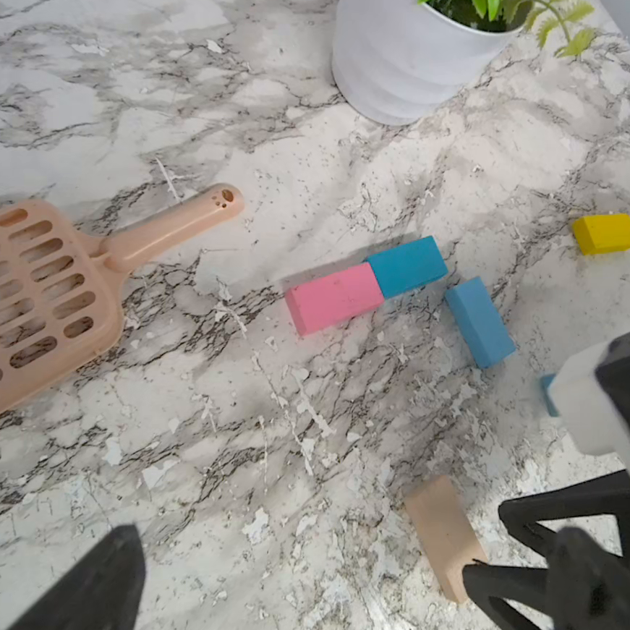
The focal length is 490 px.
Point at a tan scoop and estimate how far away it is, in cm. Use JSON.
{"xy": [3, 308], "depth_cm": 23.7}
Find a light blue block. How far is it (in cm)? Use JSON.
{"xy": [479, 322], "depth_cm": 35.0}
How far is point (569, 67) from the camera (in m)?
0.54
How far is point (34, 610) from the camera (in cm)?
7.1
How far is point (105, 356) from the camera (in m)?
0.27
